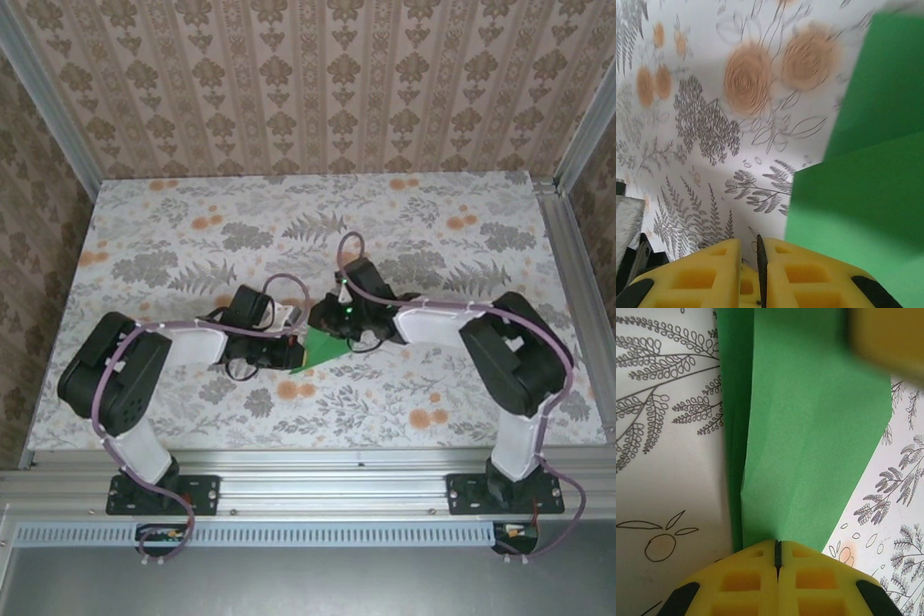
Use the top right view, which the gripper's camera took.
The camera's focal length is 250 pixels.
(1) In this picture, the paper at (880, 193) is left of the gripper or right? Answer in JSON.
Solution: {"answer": "right"}
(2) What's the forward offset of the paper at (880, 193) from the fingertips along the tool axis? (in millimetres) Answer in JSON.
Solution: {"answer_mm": 14}
